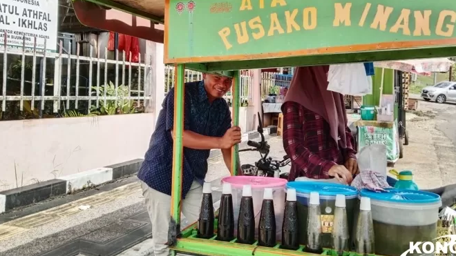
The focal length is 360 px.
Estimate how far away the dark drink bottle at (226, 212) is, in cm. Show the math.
Edges: (227, 182), (225, 241)
Actual size ≈ 29.2 cm
Size in the image = √((227 − 225)² + (241 − 182)²) = 59 px
Distance = focal length × actual size / size in the image = 360 × 29.2 / 59 = 178.2 cm
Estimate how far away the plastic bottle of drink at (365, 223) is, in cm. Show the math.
Edges: (364, 196), (364, 255)
Actual size ≈ 26.9 cm
Size in the image = 255 − 196 = 59 px
Distance = focal length × actual size / size in the image = 360 × 26.9 / 59 = 164.1 cm
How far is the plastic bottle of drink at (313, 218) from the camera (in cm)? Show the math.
Edges: (314, 191), (313, 253)
Actual size ≈ 27.9 cm
Size in the image = √((314 − 313)² + (253 − 191)²) = 62 px
Distance = focal length × actual size / size in the image = 360 × 27.9 / 62 = 162.0 cm
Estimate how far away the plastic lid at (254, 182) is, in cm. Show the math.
Edges: (221, 181), (287, 181)
Actual size ≈ 37.1 cm
Size in the image = 287 − 221 = 66 px
Distance = focal length × actual size / size in the image = 360 × 37.1 / 66 = 202.4 cm
